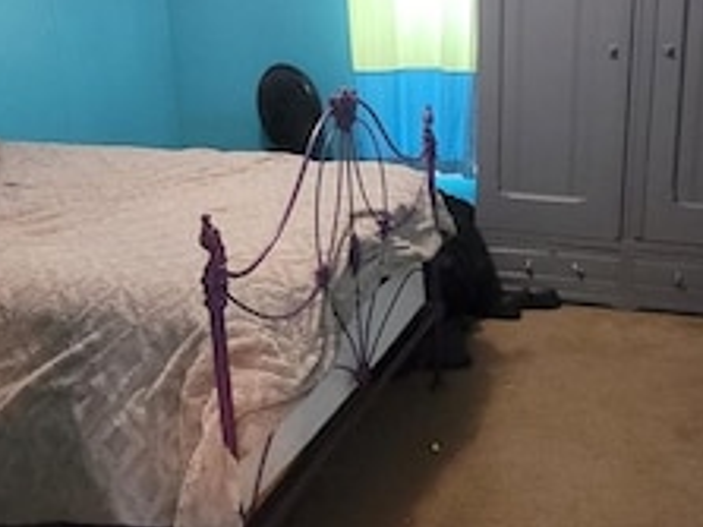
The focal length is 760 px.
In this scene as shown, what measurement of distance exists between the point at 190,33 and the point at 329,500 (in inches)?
119

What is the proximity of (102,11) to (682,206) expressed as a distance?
2948 millimetres

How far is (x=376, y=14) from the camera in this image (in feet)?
12.8

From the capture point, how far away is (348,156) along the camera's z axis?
2.10 metres

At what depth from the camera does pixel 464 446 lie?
2420mm

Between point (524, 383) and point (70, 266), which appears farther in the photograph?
point (524, 383)

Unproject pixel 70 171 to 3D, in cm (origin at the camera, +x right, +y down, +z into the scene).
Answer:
(-91, -32, 261)

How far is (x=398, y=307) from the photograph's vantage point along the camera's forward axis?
2.43 metres

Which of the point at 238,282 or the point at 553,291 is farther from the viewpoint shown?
the point at 553,291

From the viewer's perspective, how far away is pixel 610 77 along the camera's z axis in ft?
10.1

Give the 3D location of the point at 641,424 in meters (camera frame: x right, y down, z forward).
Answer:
(0.97, 0.52, 2.46)

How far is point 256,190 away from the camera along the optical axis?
2.39m

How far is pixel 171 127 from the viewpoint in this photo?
450 centimetres

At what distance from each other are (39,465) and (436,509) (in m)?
1.05

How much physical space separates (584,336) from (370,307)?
1342 millimetres

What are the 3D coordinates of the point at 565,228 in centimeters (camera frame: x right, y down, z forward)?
(100, -17, 335)

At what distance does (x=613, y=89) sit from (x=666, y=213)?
58cm

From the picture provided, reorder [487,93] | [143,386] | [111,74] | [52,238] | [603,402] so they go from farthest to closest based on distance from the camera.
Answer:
[111,74]
[487,93]
[603,402]
[52,238]
[143,386]

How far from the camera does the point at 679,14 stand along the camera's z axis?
9.53 ft

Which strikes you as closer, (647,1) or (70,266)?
(70,266)

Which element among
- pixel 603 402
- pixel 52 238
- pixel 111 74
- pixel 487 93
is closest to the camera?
pixel 52 238

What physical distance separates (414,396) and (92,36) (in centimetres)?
243

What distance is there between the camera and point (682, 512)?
2.04 meters
